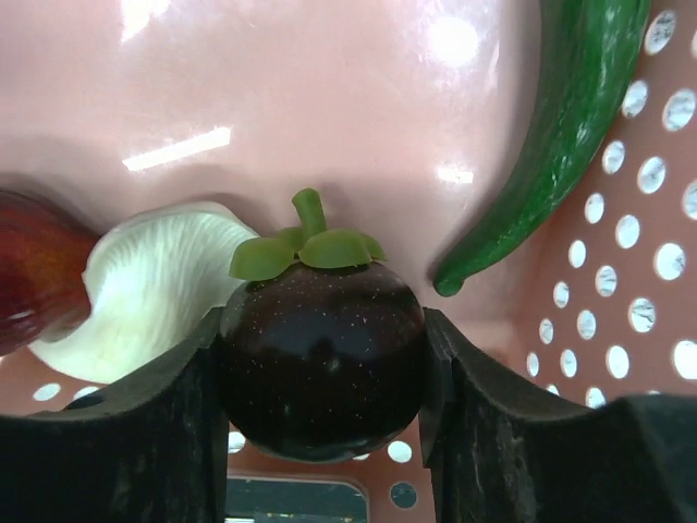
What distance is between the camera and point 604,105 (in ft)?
0.33

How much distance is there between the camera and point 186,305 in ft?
0.43

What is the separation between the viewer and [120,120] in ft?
0.42

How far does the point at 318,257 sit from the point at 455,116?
60 mm

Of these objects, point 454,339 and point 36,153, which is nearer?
point 454,339

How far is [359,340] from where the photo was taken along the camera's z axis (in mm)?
101

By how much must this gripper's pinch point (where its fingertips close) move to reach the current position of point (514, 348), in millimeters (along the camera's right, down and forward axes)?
(70, 15, 16)

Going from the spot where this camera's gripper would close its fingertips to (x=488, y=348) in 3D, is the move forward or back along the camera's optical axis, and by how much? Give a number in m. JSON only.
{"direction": "forward", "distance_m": 0.020}

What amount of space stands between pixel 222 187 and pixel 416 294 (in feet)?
0.25

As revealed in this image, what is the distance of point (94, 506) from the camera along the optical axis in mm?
37

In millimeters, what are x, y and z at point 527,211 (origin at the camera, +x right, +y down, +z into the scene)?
(50, -15, 121)

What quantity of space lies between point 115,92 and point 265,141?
0.148 ft

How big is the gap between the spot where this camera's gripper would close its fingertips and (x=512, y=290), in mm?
67

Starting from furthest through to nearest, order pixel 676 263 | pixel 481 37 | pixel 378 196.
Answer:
pixel 378 196 → pixel 481 37 → pixel 676 263

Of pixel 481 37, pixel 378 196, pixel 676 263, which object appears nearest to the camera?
pixel 676 263

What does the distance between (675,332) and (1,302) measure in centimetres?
16.8

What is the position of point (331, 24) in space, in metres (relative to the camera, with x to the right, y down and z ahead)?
(-0.005, -0.065, 0.116)

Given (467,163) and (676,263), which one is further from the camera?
(467,163)

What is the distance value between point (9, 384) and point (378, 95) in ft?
0.51

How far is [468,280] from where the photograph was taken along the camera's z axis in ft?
0.51

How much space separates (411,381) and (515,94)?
0.09 m

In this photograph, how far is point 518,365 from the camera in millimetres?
163

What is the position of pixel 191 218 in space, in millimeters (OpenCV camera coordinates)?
(-47, -13, 125)

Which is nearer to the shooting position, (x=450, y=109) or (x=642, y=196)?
(x=642, y=196)

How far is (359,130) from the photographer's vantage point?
129 mm

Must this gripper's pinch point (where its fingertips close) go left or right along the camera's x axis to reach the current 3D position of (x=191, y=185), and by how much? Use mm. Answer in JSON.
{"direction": "left", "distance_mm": 45}

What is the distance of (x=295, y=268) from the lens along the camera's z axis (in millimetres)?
114
